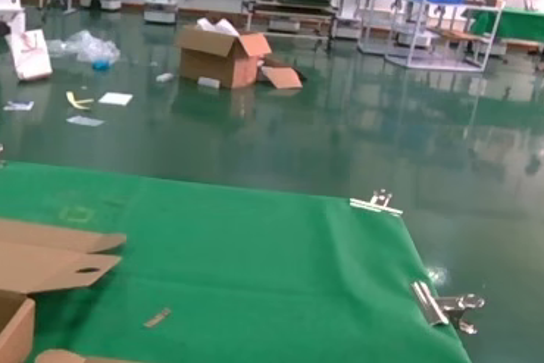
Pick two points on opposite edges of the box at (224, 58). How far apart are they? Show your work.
Physical span ~ 62.0 cm
Opposite edges: (181, 54), (257, 62)
Span in the image = sqrt((257 - 181)**2 + (62 - 54)**2) = 76 px
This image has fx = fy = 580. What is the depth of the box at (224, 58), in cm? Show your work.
Depth = focal length * physical span / span in the image = 580 * 62.0 / 76 = 473.2 cm
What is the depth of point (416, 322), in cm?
58.7
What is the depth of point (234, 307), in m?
0.58
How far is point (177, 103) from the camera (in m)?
4.11
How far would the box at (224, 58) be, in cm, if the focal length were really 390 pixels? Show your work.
Depth = focal length * physical span / span in the image = 390 * 62.0 / 76 = 318.2 cm
